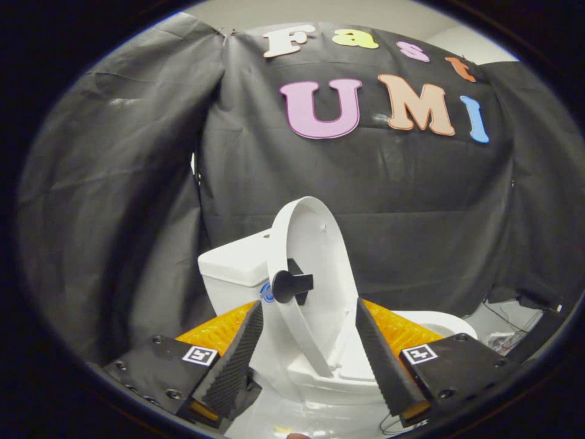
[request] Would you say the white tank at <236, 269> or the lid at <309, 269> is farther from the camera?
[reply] Looks like the lid.
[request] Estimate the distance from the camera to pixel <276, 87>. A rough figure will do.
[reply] Roughly 658mm.
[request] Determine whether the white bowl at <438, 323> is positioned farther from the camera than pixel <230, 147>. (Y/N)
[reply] N.
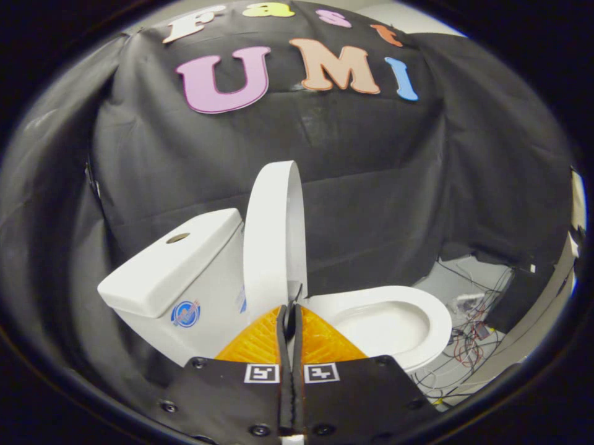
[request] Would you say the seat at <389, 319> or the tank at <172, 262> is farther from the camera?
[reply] Looks like the seat.
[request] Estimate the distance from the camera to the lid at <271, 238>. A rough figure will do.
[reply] Roughly 136mm.
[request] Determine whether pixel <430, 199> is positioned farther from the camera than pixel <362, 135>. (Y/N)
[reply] Y.
